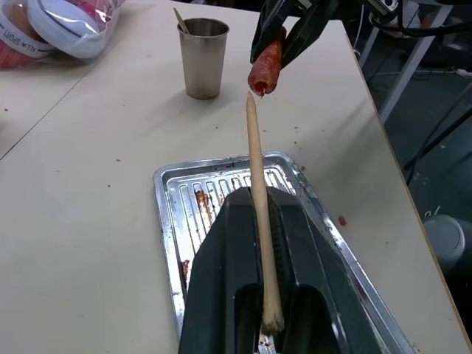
From the look of it, the cup at (203,46) is thirty-four centimetres from the camera.
Out of the sausage at (269,64) and the wooden skewer at (273,316), the one further from the camera is the sausage.
For the cup at (203,46), the width is five centimetres.
At full length, the cup at (203,46) measures close to ten centimetres.
